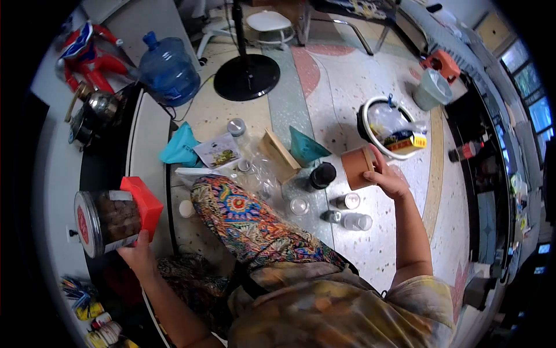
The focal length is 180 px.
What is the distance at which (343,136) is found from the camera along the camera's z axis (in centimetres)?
85.5

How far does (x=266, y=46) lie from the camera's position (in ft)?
3.174

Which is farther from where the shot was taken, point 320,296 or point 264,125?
point 264,125

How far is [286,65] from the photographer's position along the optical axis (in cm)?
93.5

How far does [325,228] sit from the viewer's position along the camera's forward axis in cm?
77.4

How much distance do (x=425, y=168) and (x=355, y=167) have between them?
85.9 cm

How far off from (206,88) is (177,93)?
0.183 metres

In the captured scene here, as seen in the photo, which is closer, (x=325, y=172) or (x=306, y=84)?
(x=325, y=172)

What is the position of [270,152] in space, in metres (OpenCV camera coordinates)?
(-0.068, -0.115, 0.712)

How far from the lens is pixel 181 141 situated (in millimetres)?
564

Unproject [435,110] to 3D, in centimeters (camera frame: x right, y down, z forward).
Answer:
(117.6, -55.4, 96.0)

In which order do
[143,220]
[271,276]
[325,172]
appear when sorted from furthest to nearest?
1. [325,172]
2. [271,276]
3. [143,220]

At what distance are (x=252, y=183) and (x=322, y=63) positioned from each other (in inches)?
34.30

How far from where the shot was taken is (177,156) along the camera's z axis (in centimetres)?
59.1

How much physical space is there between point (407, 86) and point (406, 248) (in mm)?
1255

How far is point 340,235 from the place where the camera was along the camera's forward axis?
2.539 ft

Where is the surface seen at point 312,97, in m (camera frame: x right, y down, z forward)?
(0.138, -0.454, 0.891)

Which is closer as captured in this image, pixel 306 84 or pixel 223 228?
pixel 223 228

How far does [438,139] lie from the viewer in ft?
2.970

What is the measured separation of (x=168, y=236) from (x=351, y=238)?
811 mm

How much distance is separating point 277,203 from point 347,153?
1.395 feet

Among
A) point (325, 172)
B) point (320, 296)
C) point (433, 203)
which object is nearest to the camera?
point (320, 296)

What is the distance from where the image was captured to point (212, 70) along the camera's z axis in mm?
883
